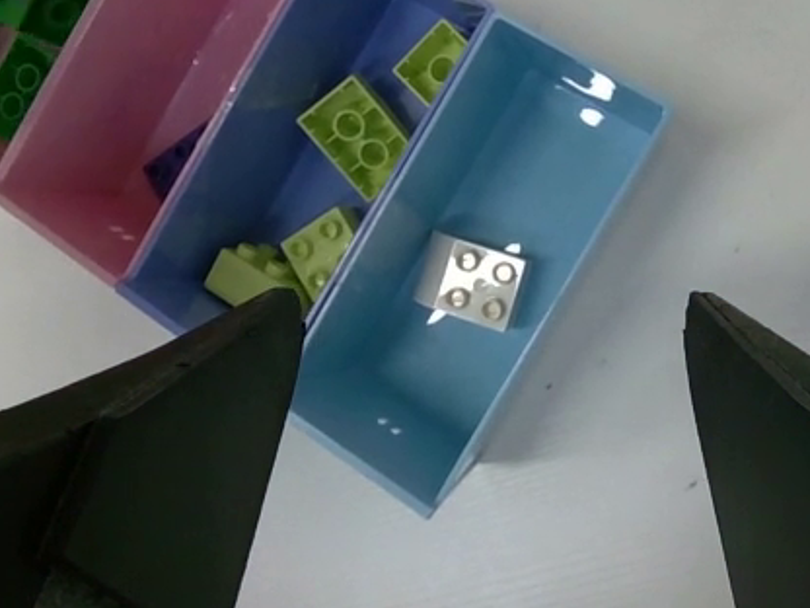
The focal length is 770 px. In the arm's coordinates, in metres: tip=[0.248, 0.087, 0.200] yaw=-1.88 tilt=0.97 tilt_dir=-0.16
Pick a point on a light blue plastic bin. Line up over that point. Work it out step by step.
Light blue plastic bin: at (534, 145)
Spot straight below the gripper: (603, 293)
Error right in the image ≈ -0.029 m
Error up in the image ≈ 0.064 m
Image right, in the arm's axes = (cos(yaw), sin(yaw)) = (cos(-1.88), sin(-1.88)) = (-0.304, -0.953)
Image up, in the arm's axes = (-sin(yaw), cos(yaw)) = (0.953, -0.304)
Move = error right × image right + error up × image up = -0.029 × (-0.304, -0.953) + 0.064 × (0.953, -0.304) = (0.070, 0.008) m
Goal = tip + move = (0.248, 0.087) + (0.070, 0.008) = (0.318, 0.095) m
Length of the move = √(0.070² + 0.008²) = 0.070 m
Lined up to begin with (within 0.02 m)? 0.070 ≥ 0.02, so no
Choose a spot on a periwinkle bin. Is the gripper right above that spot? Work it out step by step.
Periwinkle bin: at (257, 180)
Spot straight below the gripper: (603, 293)
Error right in the image ≈ -0.142 m
Error up in the image ≈ 0.048 m
Image right, in the arm's axes = (cos(yaw), sin(yaw)) = (cos(-1.88), sin(-1.88)) = (-0.304, -0.953)
Image up, in the arm's axes = (-sin(yaw), cos(yaw)) = (0.953, -0.304)
Move = error right × image right + error up × image up = -0.142 × (-0.304, -0.953) + 0.048 × (0.953, -0.304) = (0.089, 0.121) m
Goal = tip + move = (0.248, 0.087) + (0.089, 0.121) = (0.337, 0.208) m
Length of the move = √(0.089² + 0.121²) = 0.150 m
Lined up (within 0.02 m)? 0.150 ≥ 0.02, so no
